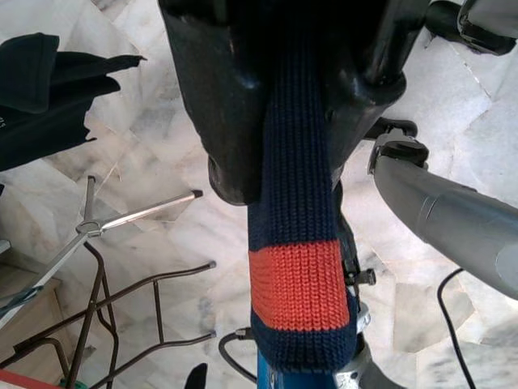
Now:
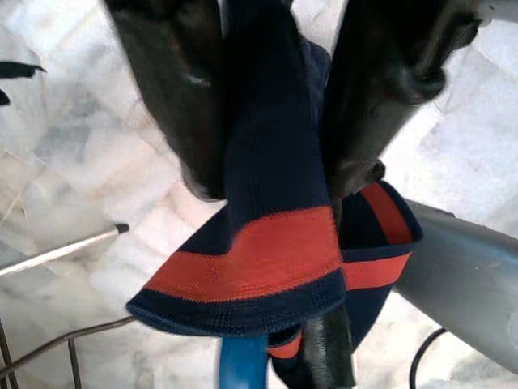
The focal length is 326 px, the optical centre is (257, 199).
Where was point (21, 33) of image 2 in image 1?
[125, 31]
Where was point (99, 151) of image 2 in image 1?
[182, 129]
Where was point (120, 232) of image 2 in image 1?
[195, 197]
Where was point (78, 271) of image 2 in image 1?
[159, 227]
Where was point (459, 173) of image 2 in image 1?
[504, 156]
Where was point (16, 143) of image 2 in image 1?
[117, 121]
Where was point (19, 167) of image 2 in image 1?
[118, 141]
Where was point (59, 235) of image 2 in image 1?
[146, 197]
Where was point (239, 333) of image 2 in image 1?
moved
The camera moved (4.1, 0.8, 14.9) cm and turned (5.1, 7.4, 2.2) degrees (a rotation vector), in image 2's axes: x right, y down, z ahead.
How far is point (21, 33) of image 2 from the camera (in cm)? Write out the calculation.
Match in image 1: (125, 31)
Lens distortion: small
Without the rotation = (125, 31) rotated by (-5.1, -7.4, -2.2) degrees = (74, 63)
Parallax in x = 74 − 21 = 53 px
Pixels from centre = 74 − 257 = -183 px
Depth = (focal length × move right − pixels from centre × move ahead) ÷ parallax = (326 × 4.1 − (-183) × 14.9) ÷ 53 = (1336.6 − (-2726.7)) ÷ 53 = 4063.3 ÷ 53 = 76.7 cm
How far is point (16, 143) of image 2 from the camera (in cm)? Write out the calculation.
Match in image 1: (117, 121)
Lens distortion: small
Without the rotation = (117, 121) rotated by (-5.1, -7.4, -2.2) degrees = (64, 153)
Parallax in x = 64 − 16 = 48 px
Pixels from centre = 64 − 257 = -193 px
Depth = (focal length × move right − pixels from centre × move ahead) ÷ parallax = (326 × 4.1 − (-193) × 14.9) ÷ 48 = (1336.6 − (-2875.7)) ÷ 48 = 4212.3 ÷ 48 = 87.8 cm
